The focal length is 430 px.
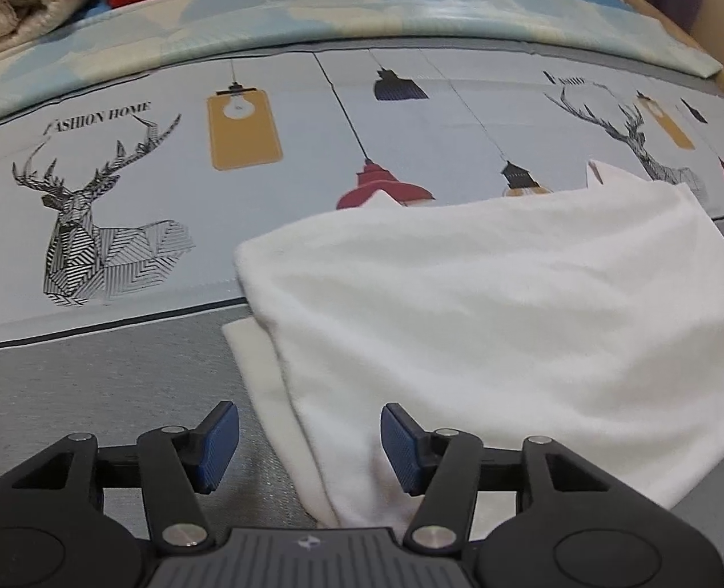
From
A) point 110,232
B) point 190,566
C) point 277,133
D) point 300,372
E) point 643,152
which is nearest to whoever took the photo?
point 190,566

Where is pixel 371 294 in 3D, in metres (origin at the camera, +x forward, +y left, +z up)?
(0.239, -0.006, 0.000)

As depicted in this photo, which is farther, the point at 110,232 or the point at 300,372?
the point at 110,232

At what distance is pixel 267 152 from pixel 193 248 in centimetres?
10.9

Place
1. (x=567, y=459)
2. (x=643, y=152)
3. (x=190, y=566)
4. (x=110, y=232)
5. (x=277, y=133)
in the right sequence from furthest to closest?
(x=643, y=152), (x=277, y=133), (x=110, y=232), (x=567, y=459), (x=190, y=566)

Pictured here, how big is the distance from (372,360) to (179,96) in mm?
332

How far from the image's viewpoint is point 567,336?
24.7cm

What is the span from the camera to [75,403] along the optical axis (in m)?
0.211

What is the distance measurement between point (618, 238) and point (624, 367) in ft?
0.442

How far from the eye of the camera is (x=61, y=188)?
294 millimetres

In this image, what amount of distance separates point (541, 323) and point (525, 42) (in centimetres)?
49.2

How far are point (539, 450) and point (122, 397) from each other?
0.226 metres

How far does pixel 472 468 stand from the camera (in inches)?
3.35

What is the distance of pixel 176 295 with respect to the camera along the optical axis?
10.12 inches

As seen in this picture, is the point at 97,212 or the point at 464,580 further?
the point at 97,212

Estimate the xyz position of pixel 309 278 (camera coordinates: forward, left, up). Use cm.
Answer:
(23.6, 2.9, 0.8)

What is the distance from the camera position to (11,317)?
0.754 feet

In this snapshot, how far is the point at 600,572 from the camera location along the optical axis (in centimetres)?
4.7

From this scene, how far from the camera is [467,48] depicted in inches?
18.72

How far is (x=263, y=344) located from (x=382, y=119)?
0.245m

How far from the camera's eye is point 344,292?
9.27 inches

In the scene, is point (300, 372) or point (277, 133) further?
point (277, 133)

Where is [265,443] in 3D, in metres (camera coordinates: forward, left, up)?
(0.220, 0.052, -0.083)
